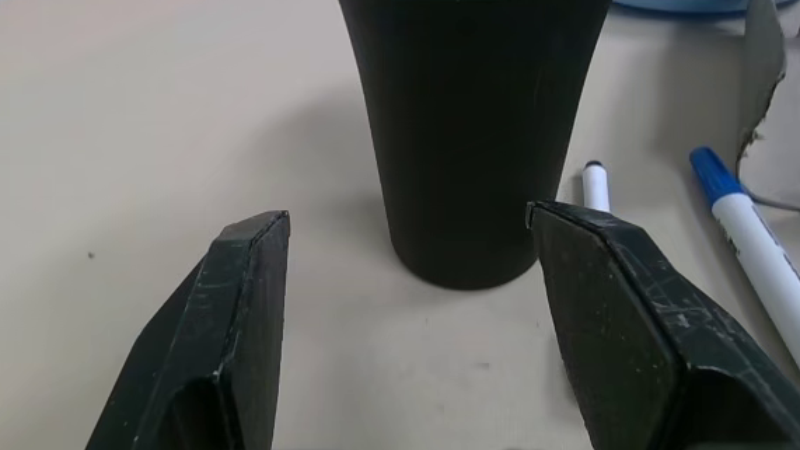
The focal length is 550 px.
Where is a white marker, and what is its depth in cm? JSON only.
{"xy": [769, 269], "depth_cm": 16.4}
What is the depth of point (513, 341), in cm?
16.5
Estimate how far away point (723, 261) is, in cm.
18.1
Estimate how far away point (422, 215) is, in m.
0.167
